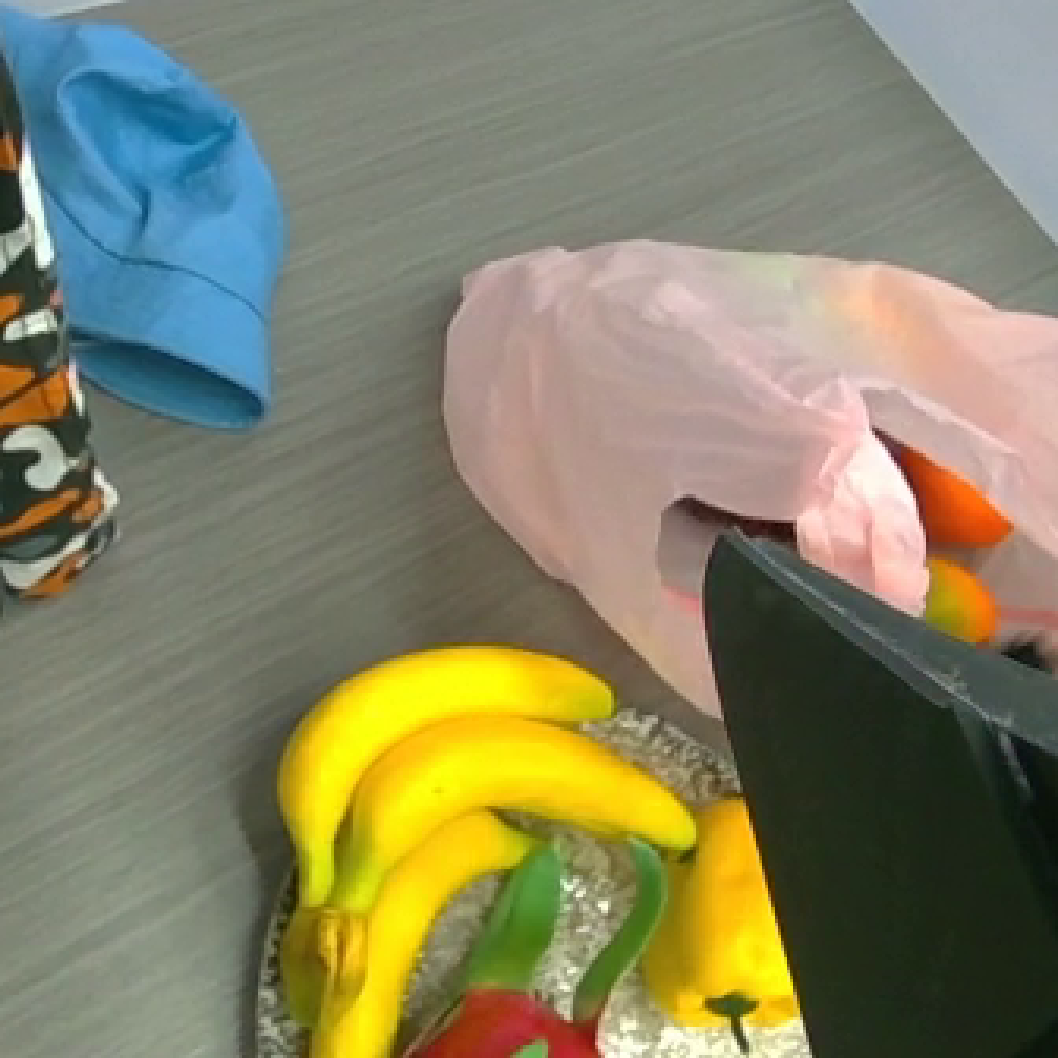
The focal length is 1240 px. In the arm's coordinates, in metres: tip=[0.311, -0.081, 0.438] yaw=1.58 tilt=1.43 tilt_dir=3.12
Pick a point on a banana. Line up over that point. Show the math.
Banana: at (354, 1037)
Spot straight below the gripper: (110, 968)
Error right in the image: about 0.092 m
Error up in the image: about -0.027 m
Image right, in the arm's axes = (cos(yaw), sin(yaw)) = (cos(1.58), sin(1.58)) = (-0.009, 1.000)
Image up, in the arm's axes = (-sin(yaw), cos(yaw)) = (-1.000, -0.009)
Move = error right * image right + error up * image up = 0.092 * (-0.009, 1.000) + (-0.027) * (-1.000, -0.009) = (0.026, 0.092) m
Target = tip + move = (0.311, -0.081) + (0.026, 0.092) = (0.337, 0.011) m
Length of the move = sqrt(0.026^2 + 0.092^2) = 0.096 m
Lined up already (within 0.02 m)? 0.096 >= 0.02, so no
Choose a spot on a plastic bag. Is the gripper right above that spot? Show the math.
Plastic bag: at (647, 398)
Spot straight below the gripper: (110, 968)
Error right in the image: about 0.159 m
Error up in the image: about 0.168 m
Image right, in the arm's axes = (cos(yaw), sin(yaw)) = (cos(1.58), sin(1.58)) = (-0.009, 1.000)
Image up, in the arm's axes = (-sin(yaw), cos(yaw)) = (-1.000, -0.009)
Move = error right * image right + error up * image up = 0.159 * (-0.009, 1.000) + 0.168 * (-1.000, -0.009) = (-0.169, 0.157) m
Target = tip + move = (0.311, -0.081) + (-0.169, 0.157) = (0.142, 0.076) m
Length of the move = sqrt((-0.169)^2 + 0.157^2) = 0.231 m
Lined up (within 0.02 m)? 0.231 >= 0.02, so no
